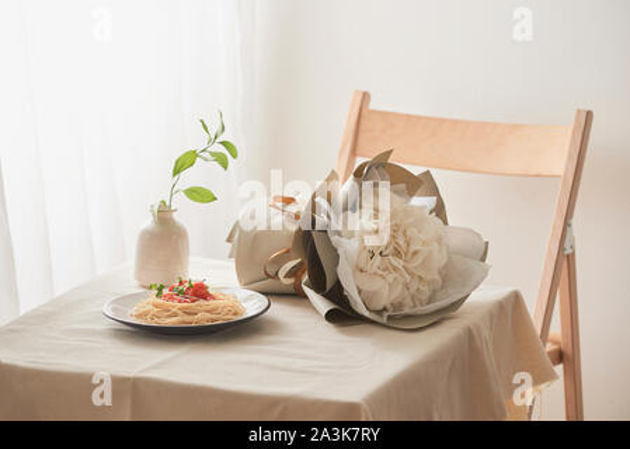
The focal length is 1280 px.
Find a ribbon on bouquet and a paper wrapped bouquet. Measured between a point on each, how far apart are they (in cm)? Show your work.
Ribbon on bouquet: pixel (284, 254), depth ≈ 184.0 cm
Paper wrapped bouquet: pixel (380, 250), depth ≈ 171.9 cm
Offset across the image ≈ 13.3 cm
Depth offset = 184.0 − 171.9 = 12.1 cm
Total distance = √(offset across the image² + depth offset²) = √(13.3² + 12.1²) = 18.0 cm
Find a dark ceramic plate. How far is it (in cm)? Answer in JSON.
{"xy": [132, 299], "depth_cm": 177.5}
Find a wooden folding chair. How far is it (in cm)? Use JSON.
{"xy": [505, 162], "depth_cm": 235.3}
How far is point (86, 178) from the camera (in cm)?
238.1
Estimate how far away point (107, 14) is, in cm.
240.0
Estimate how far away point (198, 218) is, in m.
2.748
